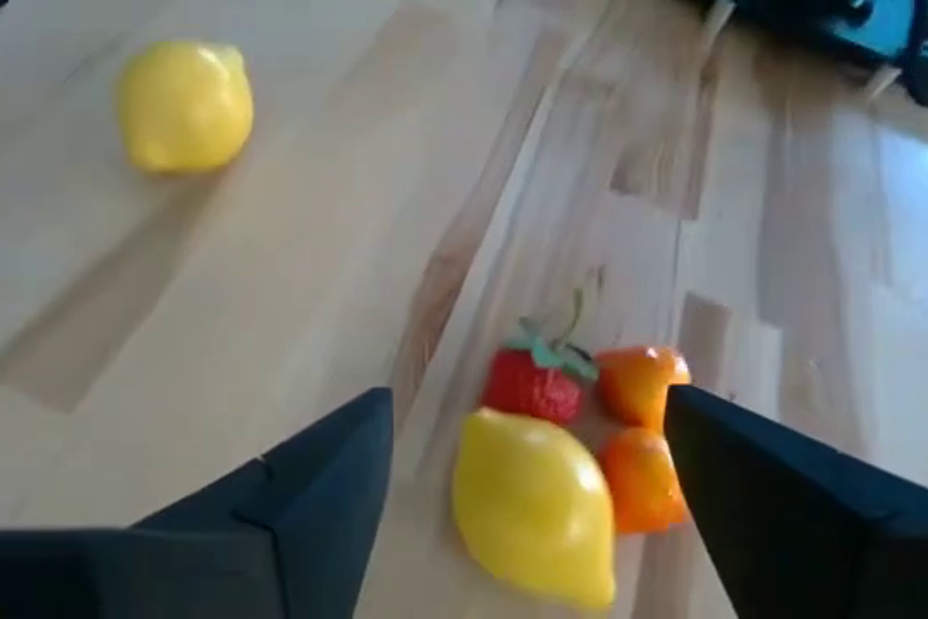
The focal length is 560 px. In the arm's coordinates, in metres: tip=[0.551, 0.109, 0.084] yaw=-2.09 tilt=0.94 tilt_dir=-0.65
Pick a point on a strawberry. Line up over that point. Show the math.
Strawberry: at (533, 380)
Where the gripper would land: (495, 471)
Gap right in the picture ~ 0.014 m
Gap up in the picture ~ 0.031 m
Picture right, in the arm's axes = (cos(yaw), sin(yaw)) = (cos(-2.09), sin(-2.09)) = (-0.496, -0.868)
Picture up, in the arm's axes = (-sin(yaw), cos(yaw)) = (0.868, -0.496)
Move = gap right * picture right + gap up * picture up = 0.014 * (-0.496, -0.868) + 0.031 * (0.868, -0.496) = (0.020, -0.028) m
Goal = tip + move = (0.551, 0.109) + (0.020, -0.028) = (0.571, 0.081) m
Length of the move = sqrt(0.020**2 + (-0.028)**2) = 0.034 m
Lined up already (within 0.02 m)? 0.034 >= 0.02, so no
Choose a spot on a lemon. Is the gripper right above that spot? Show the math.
Lemon: at (531, 496)
Where the gripper would land: (495, 471)
Gap right in the picture ~ 0.010 m
Gap up in the picture ~ -0.006 m
Picture right, in the arm's axes = (cos(yaw), sin(yaw)) = (cos(-2.09), sin(-2.09)) = (-0.496, -0.868)
Picture up, in the arm's axes = (-sin(yaw), cos(yaw)) = (0.868, -0.496)
Move = gap right * picture right + gap up * picture up = 0.010 * (-0.496, -0.868) + (-0.006) * (0.868, -0.496) = (-0.010, -0.006) m
Goal = tip + move = (0.551, 0.109) + (-0.010, -0.006) = (0.541, 0.103) m
Length of the move = sqrt((-0.010)**2 + (-0.006)**2) = 0.012 m
Lined up (within 0.02 m)? 0.012 < 0.02, so yes
